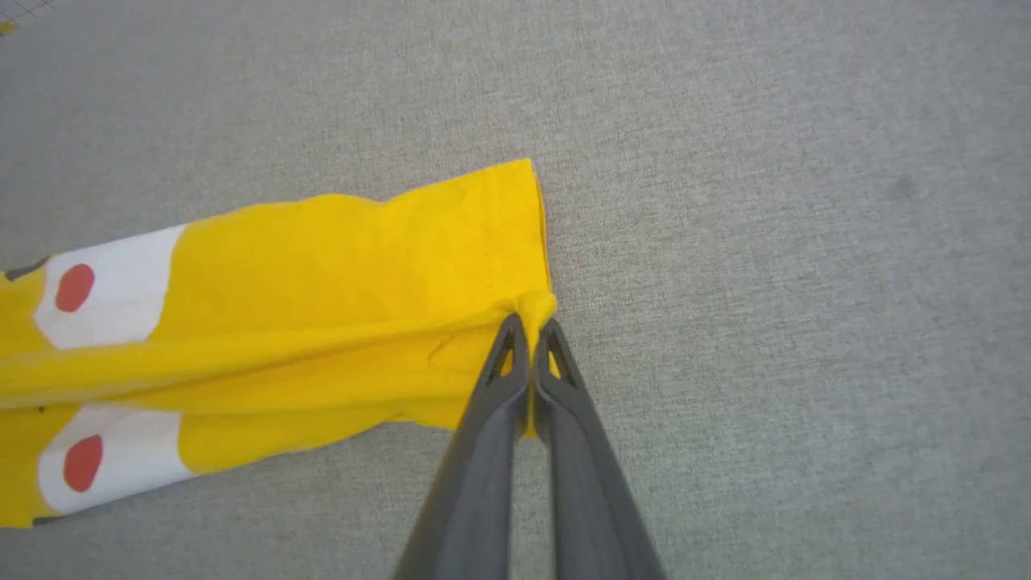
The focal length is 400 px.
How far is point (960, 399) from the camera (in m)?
0.113
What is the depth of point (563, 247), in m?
0.140
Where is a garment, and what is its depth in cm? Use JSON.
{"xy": [220, 339], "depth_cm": 12.7}
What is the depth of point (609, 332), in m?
0.132
